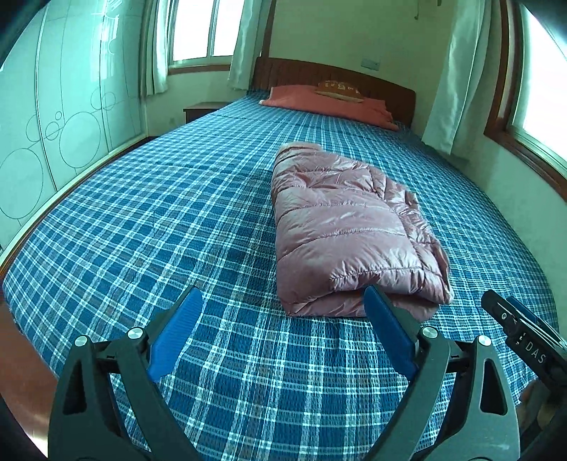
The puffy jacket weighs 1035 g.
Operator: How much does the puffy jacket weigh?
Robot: The puffy jacket weighs 1035 g.
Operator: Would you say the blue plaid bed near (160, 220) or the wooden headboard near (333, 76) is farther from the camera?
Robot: wooden headboard
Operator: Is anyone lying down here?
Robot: No, nobody is.
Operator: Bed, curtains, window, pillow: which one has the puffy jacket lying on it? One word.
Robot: Bed
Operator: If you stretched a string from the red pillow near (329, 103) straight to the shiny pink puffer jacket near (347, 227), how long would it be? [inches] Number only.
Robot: 50.6
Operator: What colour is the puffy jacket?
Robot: Dusty pink or mauve
